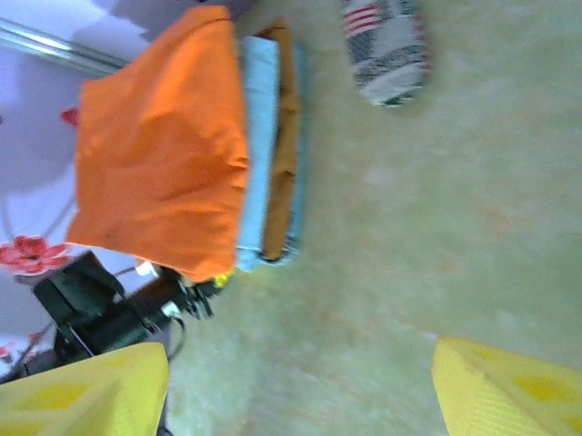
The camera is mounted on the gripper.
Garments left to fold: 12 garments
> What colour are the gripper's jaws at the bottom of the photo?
The gripper's jaws are yellow.
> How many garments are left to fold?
There are 12 garments left to fold.
> distance from camera to the spot at (x=503, y=221)?
0.244 meters or so.
> What's the depth to the spot at (x=274, y=213)?
0.382 meters, roughly.
> depth of the spot at (x=466, y=406)
The spot at (x=466, y=406) sits about 0.077 meters away.
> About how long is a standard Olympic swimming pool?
A standard Olympic swimming pool is 50 metres long.
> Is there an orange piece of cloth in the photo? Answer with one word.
Yes
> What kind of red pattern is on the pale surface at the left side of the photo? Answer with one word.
Floral
